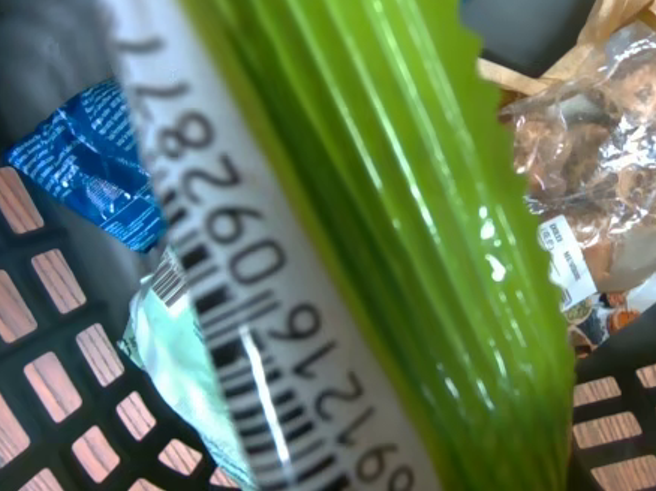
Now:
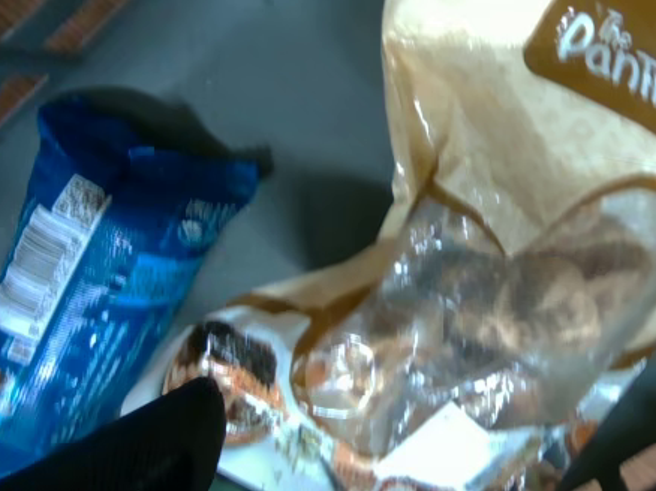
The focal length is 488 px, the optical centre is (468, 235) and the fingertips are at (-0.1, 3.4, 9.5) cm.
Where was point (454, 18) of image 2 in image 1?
out of view
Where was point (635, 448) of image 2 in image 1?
[651, 361]
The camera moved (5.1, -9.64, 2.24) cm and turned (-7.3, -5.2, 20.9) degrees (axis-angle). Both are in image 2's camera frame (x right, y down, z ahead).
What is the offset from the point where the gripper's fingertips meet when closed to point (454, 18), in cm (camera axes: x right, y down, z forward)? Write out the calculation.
Match in image 1: out of view, so can't triangulate
Depth ≈ 14.7 cm
Right of the camera = (x - centre x) · depth / focal length = (454 - 468) · 14.7 / 488 = -0.4 cm
Down from the camera = (y - centre y) · depth / focal length = (18 - 235) · 14.7 / 488 = -6.5 cm
Offset = (right, down, depth) - fingertips = (-0.4, -6.5, 14.7) - (-0.1, 3.4, 9.5) = (-0.3, -9.9, 5.2) cm
Would the fingertips close on that exact spot? no
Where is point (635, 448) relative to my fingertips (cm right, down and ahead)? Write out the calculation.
Match in image 1: (651, 361)
Lens distortion: small
Without the rotation = (651, 361) rotated by (7.3, 5.2, -20.9) degrees = (722, 219)
Parallax in y = 219 - 448 = -229 px
Pixels from centre = 219 - 235 = -16 px
Depth = (focal length · move down - pixels from centre · move ahead) / parallax = (488 · (-9.64) - (-16) · 2.24) / (-229) = (-4704.32 - (-35.84)) / (-229) = -4668.48 / (-229) = 20.4 cm
Right of the camera = (x - centre x) · depth / focal length = (635 - 468) · 20.4 / 488 = 7.0 cm
Down from the camera = (y - centre y) · depth / focal length = (448 - 235) · 20.4 / 488 = 8.9 cm
Offset = (right, down, depth) - fingertips = (7.0, 8.9, 20.4) - (-0.1, 3.4, 9.5) = (7.1, 5.5, 10.9) cm
Would the fingertips close on that exact spot? no
